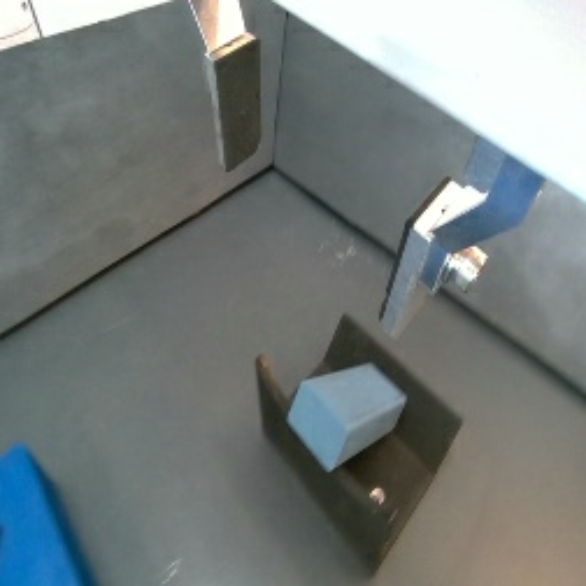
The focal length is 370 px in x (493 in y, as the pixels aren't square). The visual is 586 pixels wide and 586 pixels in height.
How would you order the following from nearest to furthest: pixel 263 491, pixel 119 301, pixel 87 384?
pixel 263 491, pixel 87 384, pixel 119 301

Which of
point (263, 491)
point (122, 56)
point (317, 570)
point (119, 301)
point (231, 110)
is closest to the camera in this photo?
point (231, 110)

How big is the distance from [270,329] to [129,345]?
0.147m

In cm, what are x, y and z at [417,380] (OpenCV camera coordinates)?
(10.2, 5.4, 29.9)

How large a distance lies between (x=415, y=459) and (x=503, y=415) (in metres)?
0.095

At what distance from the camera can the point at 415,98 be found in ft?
1.455

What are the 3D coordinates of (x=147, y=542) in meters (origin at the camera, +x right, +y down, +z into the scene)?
(-0.108, 0.139, 0.266)

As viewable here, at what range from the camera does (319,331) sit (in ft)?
1.244

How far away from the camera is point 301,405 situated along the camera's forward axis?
0.790 ft

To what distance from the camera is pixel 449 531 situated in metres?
0.269

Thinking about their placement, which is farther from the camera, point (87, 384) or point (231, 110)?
point (87, 384)

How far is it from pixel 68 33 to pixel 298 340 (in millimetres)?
380

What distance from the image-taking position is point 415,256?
0.347ft

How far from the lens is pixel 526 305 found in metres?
0.357

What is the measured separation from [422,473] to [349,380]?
0.083m

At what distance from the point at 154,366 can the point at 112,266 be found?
14.3 cm

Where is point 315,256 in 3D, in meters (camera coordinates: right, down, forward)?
(0.027, -0.033, 0.445)

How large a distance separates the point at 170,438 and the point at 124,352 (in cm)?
9.8

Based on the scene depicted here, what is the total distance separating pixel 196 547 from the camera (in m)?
0.264

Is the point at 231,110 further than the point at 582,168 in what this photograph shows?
Yes

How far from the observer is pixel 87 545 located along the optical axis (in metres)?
0.265

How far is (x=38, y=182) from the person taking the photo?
1.304 ft

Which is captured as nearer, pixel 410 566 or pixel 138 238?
pixel 410 566
